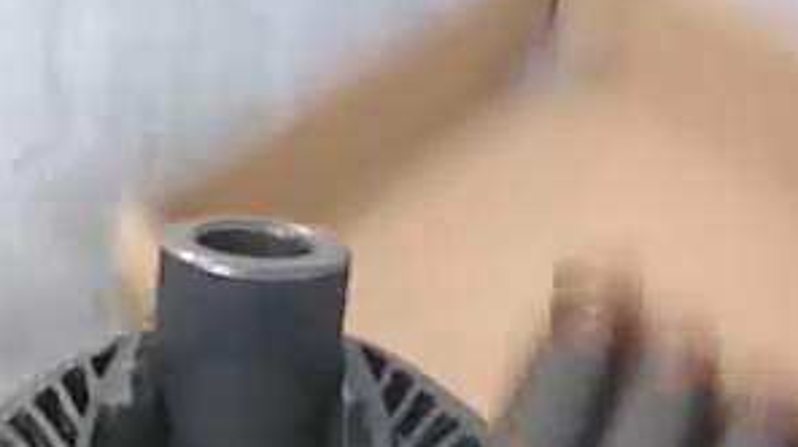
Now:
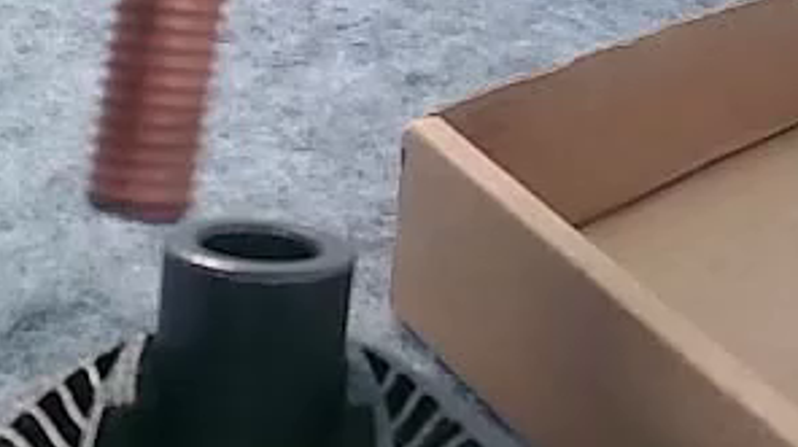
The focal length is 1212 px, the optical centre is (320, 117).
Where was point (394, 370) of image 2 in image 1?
on the gripper
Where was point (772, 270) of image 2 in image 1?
[444, 267]
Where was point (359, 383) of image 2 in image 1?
on the gripper
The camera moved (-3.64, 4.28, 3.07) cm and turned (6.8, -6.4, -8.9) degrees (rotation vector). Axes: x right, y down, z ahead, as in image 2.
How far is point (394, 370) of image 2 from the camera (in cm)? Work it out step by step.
Match in image 1: it moves with the camera, so can't triangulate
Depth by eye ~ 11.8 cm
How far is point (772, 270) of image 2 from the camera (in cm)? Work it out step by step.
Match in image 1: (444, 267)
Lens distortion: small
Without the rotation = (444, 267) rotated by (-6.8, 6.4, 8.9) degrees = (550, 448)
Parallax in x = 550 - 772 = -222 px
Pixels from centre = 550 - 320 = 230 px
Depth = (focal length * move right - pixels from centre * move ahead) / parallax = (1212 * (-3.64) - 230 * 3.07) / (-222) = (-4411.68 - 706.1) / (-222) = -5117.78 / (-222) = 23.1 cm
